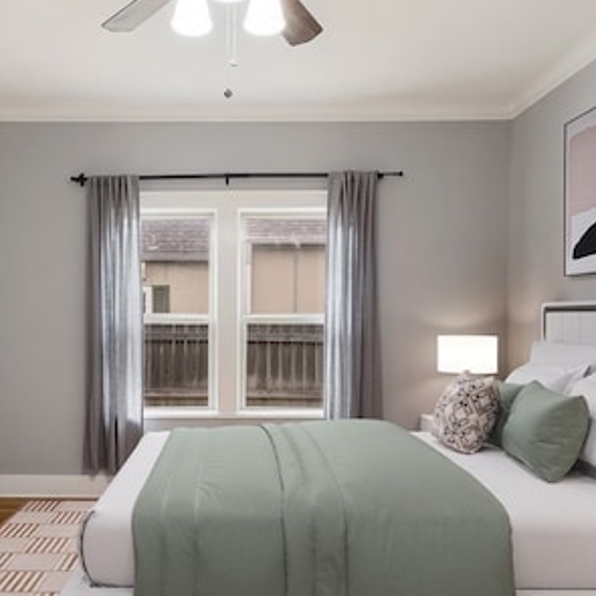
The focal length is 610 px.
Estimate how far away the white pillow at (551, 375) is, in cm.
288.3
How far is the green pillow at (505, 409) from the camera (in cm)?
286.1
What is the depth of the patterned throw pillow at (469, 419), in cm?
282.4
